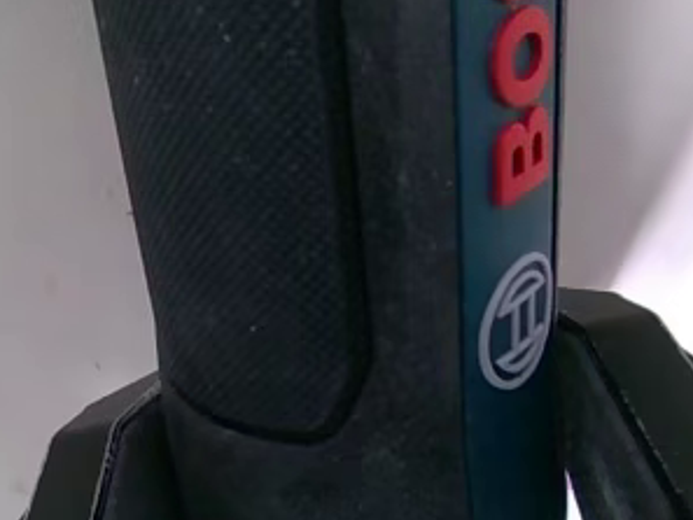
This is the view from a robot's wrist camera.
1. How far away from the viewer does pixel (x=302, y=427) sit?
~7.0 cm
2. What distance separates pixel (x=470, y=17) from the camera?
~6.2 cm
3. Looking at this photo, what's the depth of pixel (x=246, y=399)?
~7.1 cm
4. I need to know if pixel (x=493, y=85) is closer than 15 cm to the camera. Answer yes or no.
yes
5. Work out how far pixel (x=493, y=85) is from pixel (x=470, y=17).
~0.5 cm
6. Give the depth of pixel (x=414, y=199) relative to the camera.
~6.4 cm
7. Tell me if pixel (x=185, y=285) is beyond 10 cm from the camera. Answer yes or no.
no
